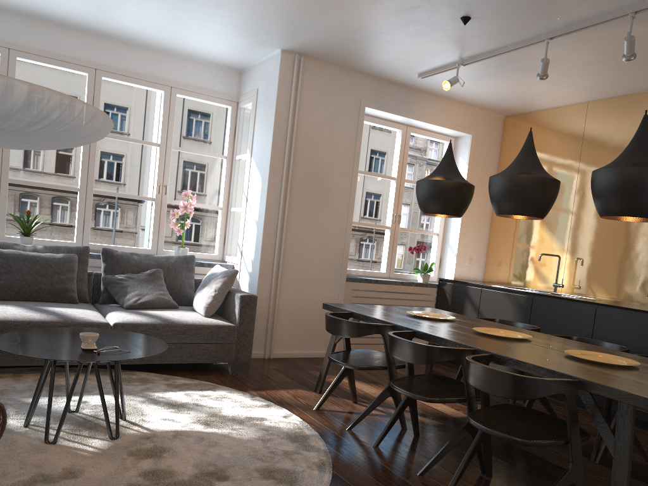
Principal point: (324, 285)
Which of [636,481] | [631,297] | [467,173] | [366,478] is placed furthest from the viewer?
[467,173]

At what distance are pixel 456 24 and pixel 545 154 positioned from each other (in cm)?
238

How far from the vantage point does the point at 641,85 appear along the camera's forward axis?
4.86 m

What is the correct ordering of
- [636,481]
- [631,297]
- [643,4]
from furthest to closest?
[631,297]
[643,4]
[636,481]

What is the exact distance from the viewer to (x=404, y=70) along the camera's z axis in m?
5.17

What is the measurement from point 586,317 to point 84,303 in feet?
13.5

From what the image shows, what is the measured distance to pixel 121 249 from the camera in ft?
17.7

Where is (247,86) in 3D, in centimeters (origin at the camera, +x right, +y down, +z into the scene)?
(-76, -199, 561)

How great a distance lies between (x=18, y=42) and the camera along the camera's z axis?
4.78 metres

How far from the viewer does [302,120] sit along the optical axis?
5.15 m

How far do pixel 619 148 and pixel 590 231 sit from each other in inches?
31.5

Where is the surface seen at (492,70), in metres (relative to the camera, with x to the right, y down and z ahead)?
(1.48, -1.88, 4.91)

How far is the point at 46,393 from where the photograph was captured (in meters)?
3.49

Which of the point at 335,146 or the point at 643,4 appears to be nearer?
the point at 643,4

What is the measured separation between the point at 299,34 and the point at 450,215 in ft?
6.60

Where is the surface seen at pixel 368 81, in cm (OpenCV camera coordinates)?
(43, -198, 545)

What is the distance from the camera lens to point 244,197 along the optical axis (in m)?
5.50

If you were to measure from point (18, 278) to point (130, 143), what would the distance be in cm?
5498

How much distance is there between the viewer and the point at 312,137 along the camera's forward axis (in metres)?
5.22

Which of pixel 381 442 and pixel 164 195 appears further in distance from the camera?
pixel 164 195

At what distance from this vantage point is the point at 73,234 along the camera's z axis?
178 feet

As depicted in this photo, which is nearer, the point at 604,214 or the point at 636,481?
the point at 604,214

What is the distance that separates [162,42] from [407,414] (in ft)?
12.9
